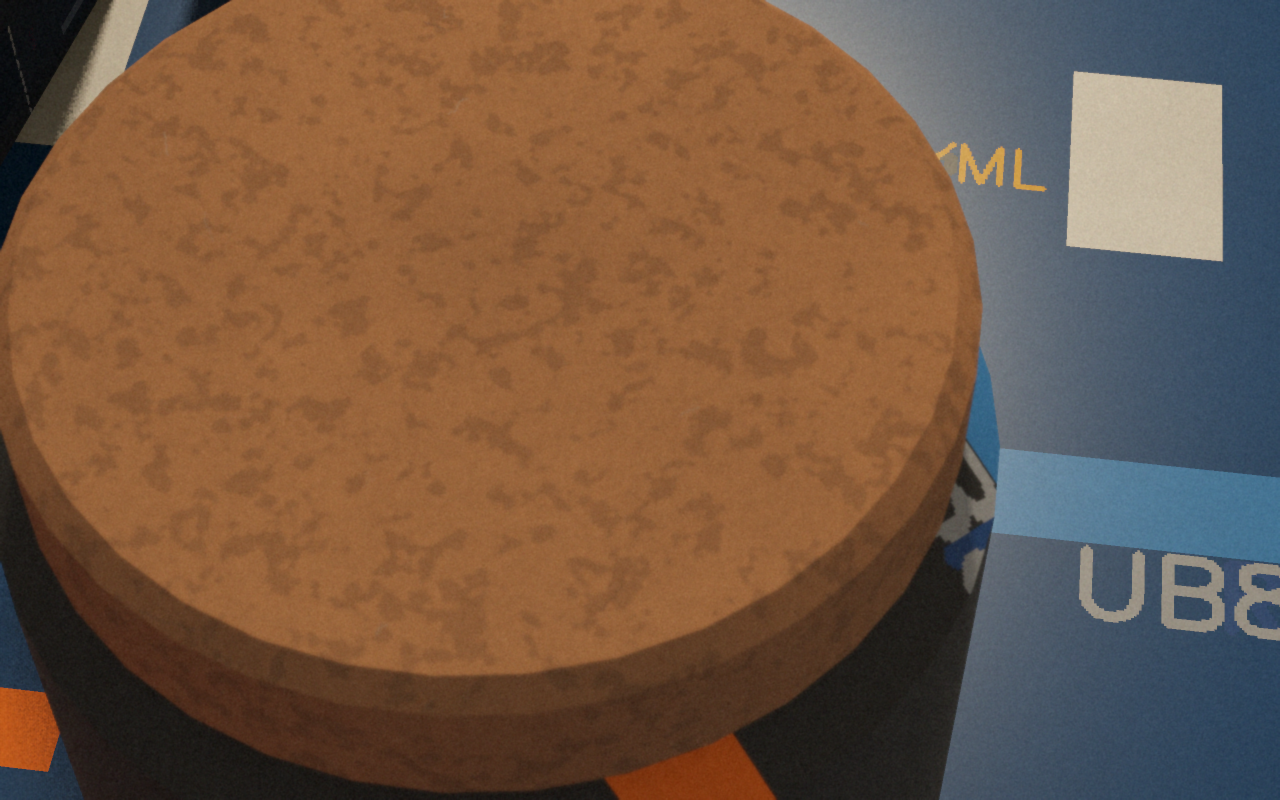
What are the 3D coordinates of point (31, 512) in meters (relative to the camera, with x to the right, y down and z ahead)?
(-0.045, 0.008, 0.192)

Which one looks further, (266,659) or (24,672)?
(24,672)

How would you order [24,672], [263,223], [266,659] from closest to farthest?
[266,659] → [263,223] → [24,672]

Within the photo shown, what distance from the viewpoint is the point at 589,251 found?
19.9 cm

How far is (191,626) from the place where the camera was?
0.591 feet

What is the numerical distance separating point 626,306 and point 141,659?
4.4 centimetres

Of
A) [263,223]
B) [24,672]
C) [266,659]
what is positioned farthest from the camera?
[24,672]

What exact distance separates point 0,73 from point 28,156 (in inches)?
0.61

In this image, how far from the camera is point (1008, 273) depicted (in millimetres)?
395

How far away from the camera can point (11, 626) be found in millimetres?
358

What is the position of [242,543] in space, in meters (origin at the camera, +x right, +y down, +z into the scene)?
(-0.028, 0.010, 0.183)

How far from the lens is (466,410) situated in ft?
0.62

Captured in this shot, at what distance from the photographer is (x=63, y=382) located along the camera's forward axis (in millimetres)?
192

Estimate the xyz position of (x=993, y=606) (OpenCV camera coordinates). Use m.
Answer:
(0.049, 0.029, 0.360)

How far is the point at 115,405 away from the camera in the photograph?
0.19m

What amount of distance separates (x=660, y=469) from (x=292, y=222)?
0.04m

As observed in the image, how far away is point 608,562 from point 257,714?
0.03m

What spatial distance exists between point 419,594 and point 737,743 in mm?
28

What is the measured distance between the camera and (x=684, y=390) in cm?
19.1

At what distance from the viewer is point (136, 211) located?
202mm

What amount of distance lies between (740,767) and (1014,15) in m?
0.26

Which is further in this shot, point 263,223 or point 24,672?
point 24,672

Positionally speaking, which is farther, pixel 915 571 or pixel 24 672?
pixel 24 672
